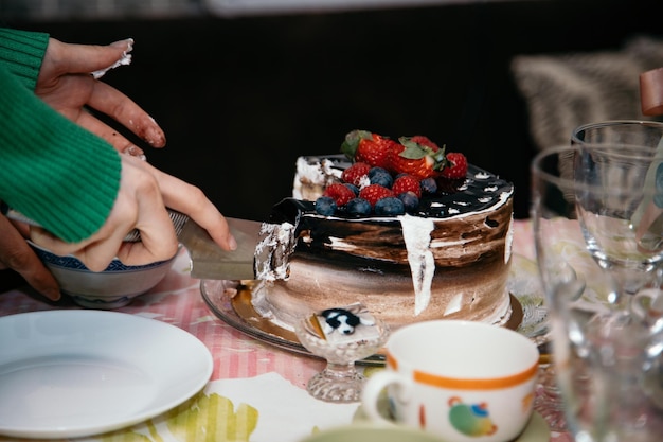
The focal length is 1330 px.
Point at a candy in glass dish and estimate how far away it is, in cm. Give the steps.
Pixel: (340, 349)
Edges: (330, 401), (350, 305)
Size in the image = √((350 - 330)² + (401 - 305)²) = 98 px
Physical size ≈ 6.4 cm
Depth = focal length · physical size / size in the image = 1330 · 6.4 / 98 = 86.9 cm
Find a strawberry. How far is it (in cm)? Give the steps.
Pixel: (417, 157)
Edges: (390, 155), (446, 161)
Size in the image = √((446 - 390)² + (161 - 155)²) = 56 px
Physical size ≈ 4.5 cm
Depth = focal length · physical size / size in the image = 1330 · 4.5 / 56 = 106.9 cm
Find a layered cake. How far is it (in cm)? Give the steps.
Pixel: (388, 240)
Edges: (256, 248), (511, 235)
Size in the image = √((511 - 256)² + (248 - 235)²) = 255 px
Physical size ≈ 18.8 cm
Depth = focal length · physical size / size in the image = 1330 · 18.8 / 255 = 98.1 cm
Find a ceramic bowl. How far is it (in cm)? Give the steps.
Pixel: (103, 281)
Edges: (41, 261), (156, 284)
Size in the image = √((156 - 41)² + (284 - 261)²) = 117 px
Physical size ≈ 8.8 cm
Depth = focal length · physical size / size in the image = 1330 · 8.8 / 117 = 100.0 cm
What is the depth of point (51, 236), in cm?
87.7
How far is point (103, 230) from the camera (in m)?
0.860
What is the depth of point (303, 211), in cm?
98.0
